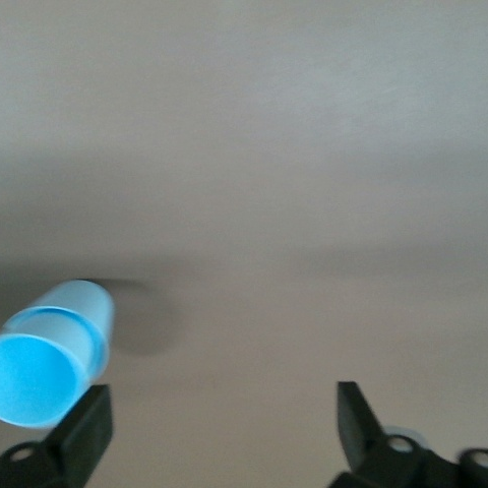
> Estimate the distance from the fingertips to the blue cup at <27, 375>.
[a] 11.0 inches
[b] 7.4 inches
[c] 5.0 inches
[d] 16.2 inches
[b] 7.4 inches
